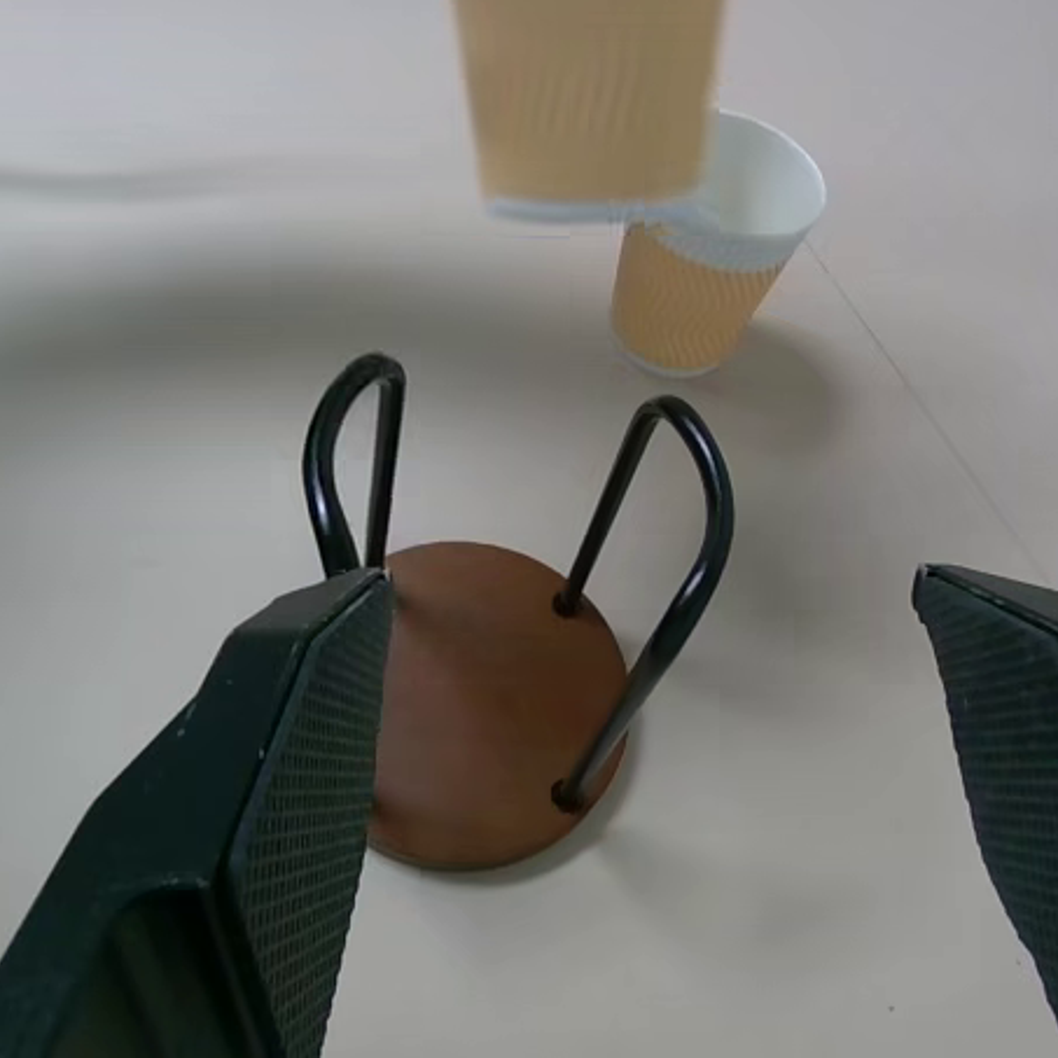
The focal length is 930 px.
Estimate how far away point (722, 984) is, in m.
0.254
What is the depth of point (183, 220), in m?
0.387
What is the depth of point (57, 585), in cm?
28.9
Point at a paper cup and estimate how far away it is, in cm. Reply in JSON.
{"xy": [697, 274], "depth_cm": 33.9}
